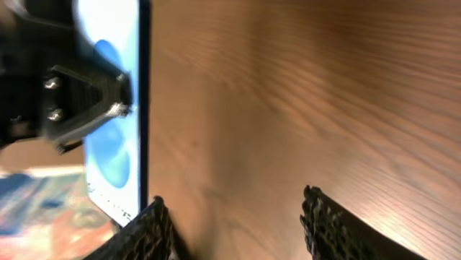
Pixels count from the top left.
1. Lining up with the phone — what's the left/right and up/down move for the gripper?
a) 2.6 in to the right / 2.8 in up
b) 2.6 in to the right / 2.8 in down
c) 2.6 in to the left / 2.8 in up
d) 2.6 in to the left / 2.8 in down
c
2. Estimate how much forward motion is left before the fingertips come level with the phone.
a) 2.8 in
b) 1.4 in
a
